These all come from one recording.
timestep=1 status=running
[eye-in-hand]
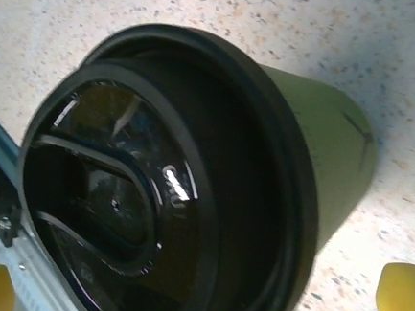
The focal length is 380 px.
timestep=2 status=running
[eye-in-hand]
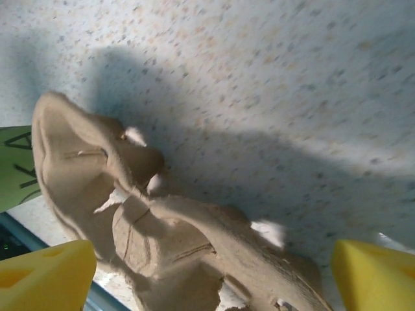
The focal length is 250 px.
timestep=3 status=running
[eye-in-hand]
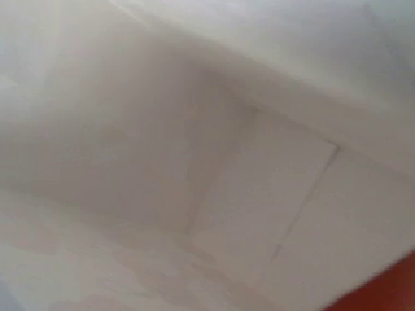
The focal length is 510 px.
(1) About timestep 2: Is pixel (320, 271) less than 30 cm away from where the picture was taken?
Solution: Yes
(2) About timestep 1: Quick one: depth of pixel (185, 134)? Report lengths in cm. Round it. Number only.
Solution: 7
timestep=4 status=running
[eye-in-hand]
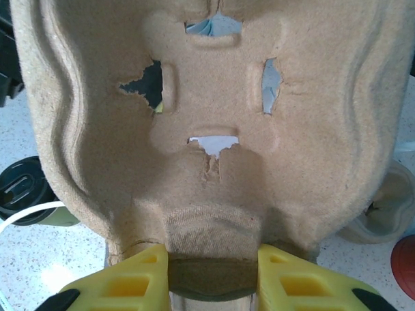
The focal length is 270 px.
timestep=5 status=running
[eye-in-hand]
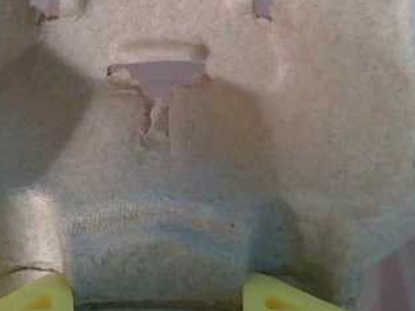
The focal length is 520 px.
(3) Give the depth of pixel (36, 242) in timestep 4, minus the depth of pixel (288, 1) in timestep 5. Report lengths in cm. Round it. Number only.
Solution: 32
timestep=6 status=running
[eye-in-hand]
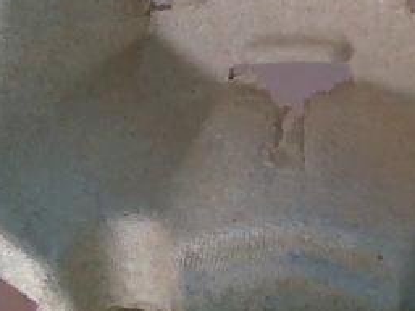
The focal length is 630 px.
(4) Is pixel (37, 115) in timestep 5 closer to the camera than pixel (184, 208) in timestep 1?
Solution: No
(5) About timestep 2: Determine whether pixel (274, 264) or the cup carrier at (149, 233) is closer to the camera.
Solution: pixel (274, 264)
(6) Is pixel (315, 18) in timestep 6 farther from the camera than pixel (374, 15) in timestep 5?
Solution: Yes
